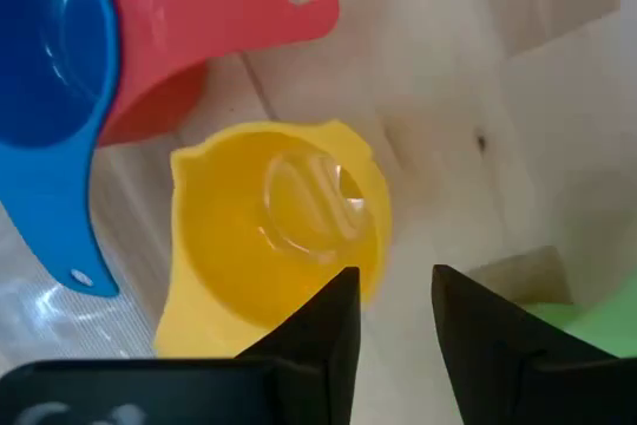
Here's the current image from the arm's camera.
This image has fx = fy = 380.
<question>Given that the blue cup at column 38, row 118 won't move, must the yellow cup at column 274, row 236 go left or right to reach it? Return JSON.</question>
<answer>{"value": "left"}</answer>
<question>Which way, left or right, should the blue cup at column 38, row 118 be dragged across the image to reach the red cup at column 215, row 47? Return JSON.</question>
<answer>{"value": "right"}</answer>
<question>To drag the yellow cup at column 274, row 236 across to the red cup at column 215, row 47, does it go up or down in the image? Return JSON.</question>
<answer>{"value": "up"}</answer>
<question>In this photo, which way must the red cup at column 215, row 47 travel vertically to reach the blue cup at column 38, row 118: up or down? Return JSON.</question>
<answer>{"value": "down"}</answer>
